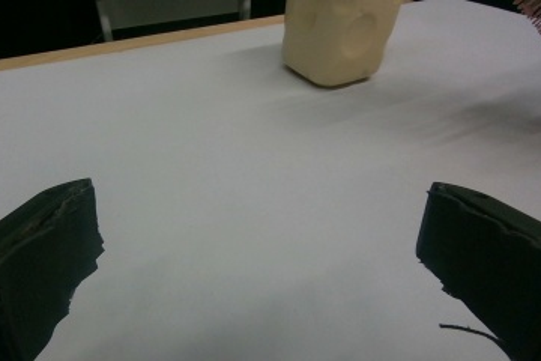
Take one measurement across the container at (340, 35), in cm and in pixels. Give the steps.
Actual size: about 9.6 cm
Opposite edges: (283, 44), (385, 44)
Apparent size = 385 - 283 = 102 px
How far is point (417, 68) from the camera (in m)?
0.360
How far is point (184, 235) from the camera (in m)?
0.186
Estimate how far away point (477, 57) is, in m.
0.382
